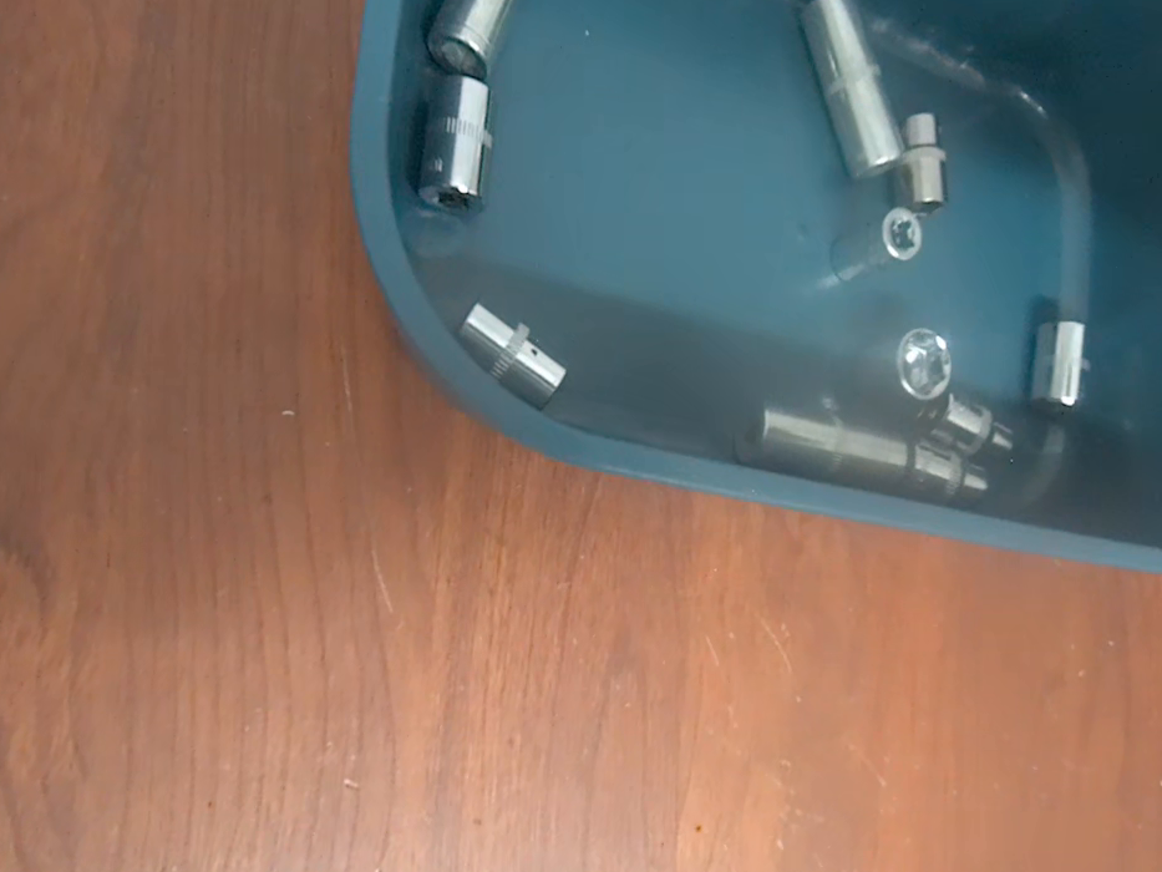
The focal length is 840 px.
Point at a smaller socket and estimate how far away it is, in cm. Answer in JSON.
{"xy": [882, 242], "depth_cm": 23.6}
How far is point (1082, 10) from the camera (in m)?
0.256
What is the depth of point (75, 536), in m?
0.173
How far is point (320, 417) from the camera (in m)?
0.194
